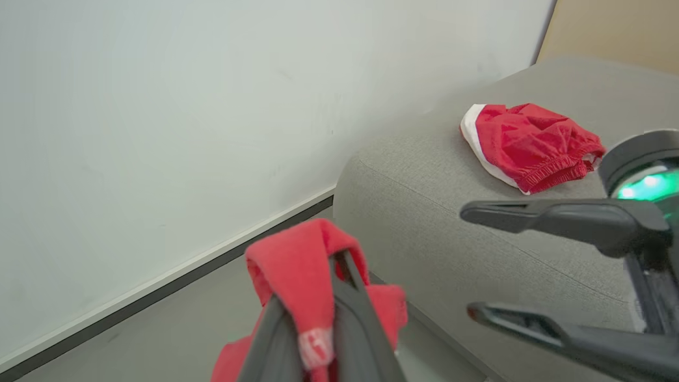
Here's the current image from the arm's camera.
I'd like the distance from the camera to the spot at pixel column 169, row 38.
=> 53.4 centimeters
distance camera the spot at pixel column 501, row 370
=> 52.4 centimeters
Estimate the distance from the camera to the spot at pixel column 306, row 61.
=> 74.2 centimeters
